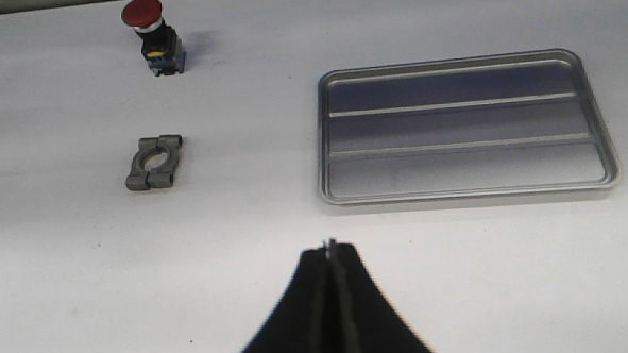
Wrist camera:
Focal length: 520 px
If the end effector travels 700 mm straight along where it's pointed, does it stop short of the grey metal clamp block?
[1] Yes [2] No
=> [2] No
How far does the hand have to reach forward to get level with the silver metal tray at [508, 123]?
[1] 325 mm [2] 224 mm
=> [1] 325 mm
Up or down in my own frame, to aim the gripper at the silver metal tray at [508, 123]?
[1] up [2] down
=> [2] down
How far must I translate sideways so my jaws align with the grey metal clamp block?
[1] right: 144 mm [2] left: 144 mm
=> [2] left: 144 mm
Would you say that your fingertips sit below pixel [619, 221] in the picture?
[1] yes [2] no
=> [1] yes
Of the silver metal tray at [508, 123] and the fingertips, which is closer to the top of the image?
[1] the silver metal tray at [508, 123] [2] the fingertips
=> [1] the silver metal tray at [508, 123]
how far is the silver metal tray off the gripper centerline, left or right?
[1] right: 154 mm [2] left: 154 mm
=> [1] right: 154 mm
